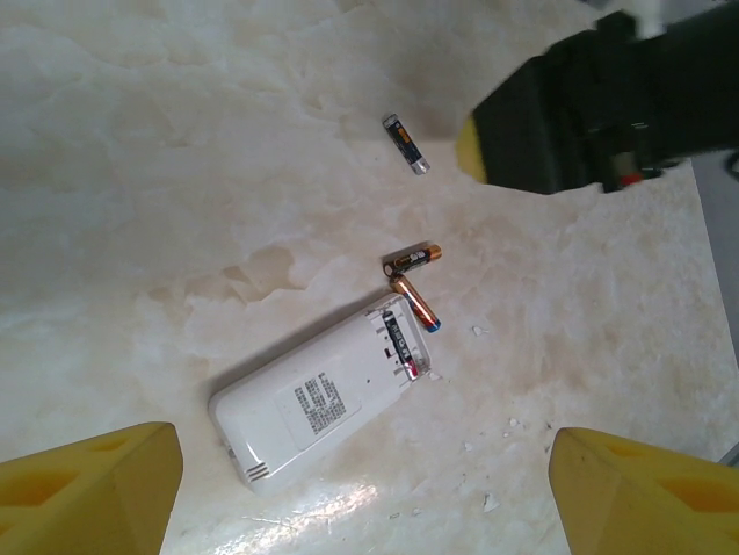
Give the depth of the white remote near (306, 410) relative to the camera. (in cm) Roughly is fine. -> approx. 22 centimeters
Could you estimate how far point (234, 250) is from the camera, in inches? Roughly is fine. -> approx. 9 inches
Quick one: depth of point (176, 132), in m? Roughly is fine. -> approx. 0.23 meters
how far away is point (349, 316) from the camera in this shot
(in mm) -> approx. 266 millimeters
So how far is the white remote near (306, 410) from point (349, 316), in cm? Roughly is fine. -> approx. 6 centimeters
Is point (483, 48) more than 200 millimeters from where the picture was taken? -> yes
